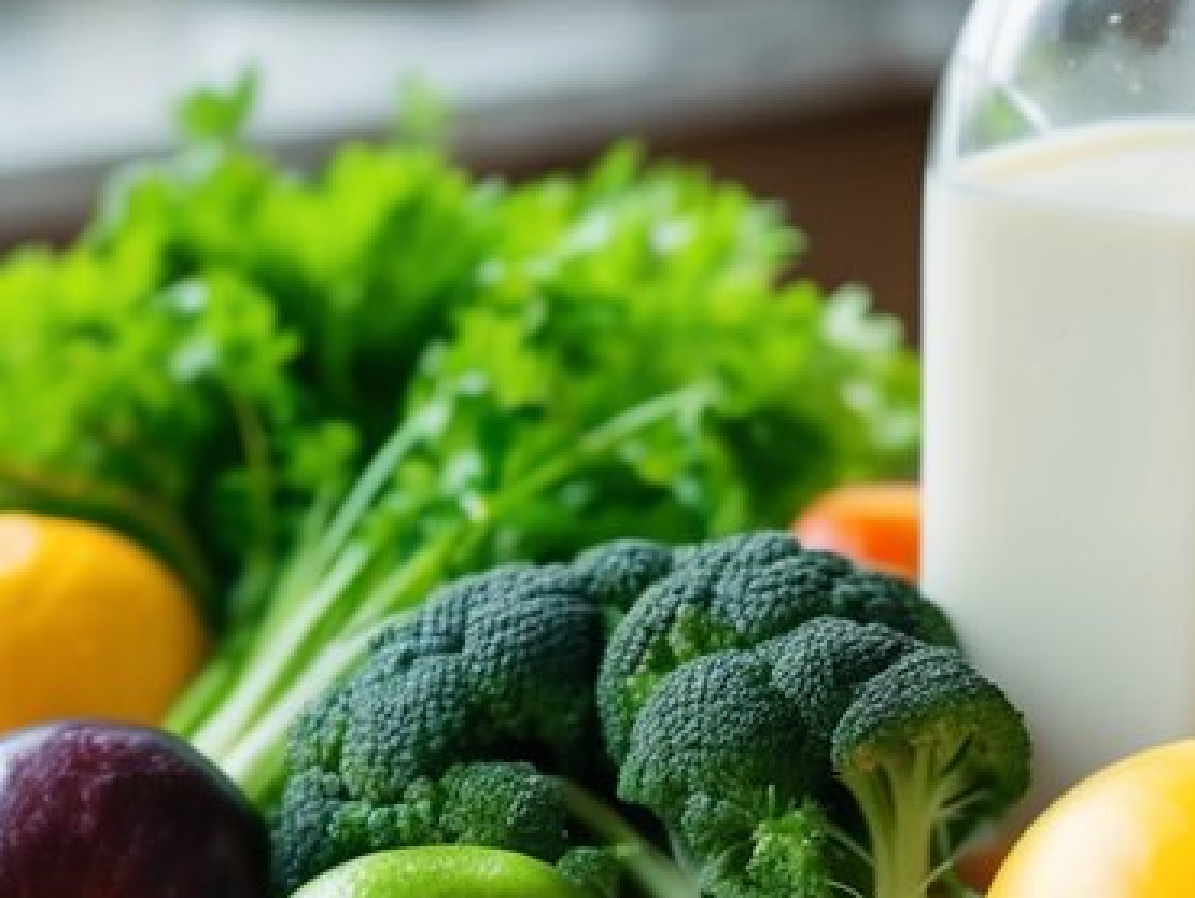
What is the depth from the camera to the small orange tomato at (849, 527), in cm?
126.3
